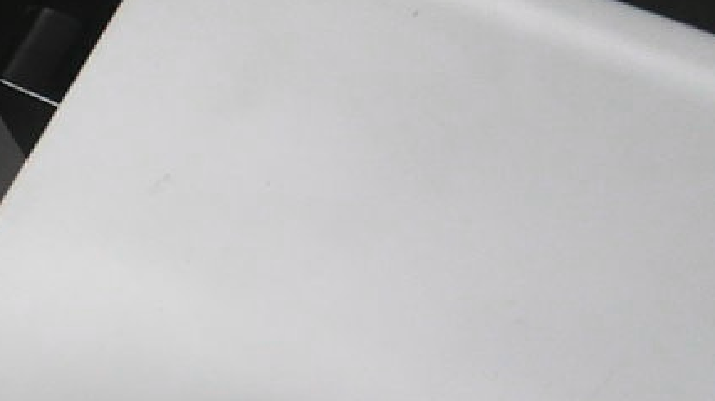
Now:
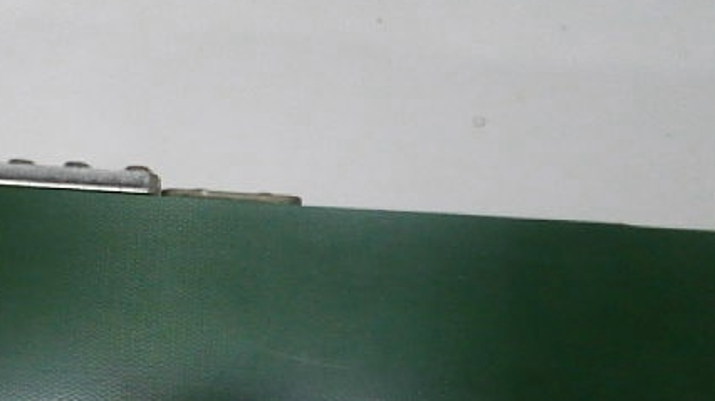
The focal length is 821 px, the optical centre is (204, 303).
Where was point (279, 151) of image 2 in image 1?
out of view
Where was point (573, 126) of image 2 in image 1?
out of view
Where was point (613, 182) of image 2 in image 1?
out of view
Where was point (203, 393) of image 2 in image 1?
out of view
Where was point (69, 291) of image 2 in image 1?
out of view
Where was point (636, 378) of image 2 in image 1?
out of view
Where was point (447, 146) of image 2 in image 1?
out of view
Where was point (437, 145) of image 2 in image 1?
out of view
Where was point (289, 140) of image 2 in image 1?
out of view
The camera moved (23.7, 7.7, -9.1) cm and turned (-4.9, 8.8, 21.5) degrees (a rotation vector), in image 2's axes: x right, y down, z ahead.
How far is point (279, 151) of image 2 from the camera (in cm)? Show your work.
Same point in image 1: out of view, so can't triangulate
Depth ≈ 26.5 cm
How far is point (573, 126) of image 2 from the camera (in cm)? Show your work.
Same point in image 1: out of view, so can't triangulate
Depth ≈ 26.4 cm
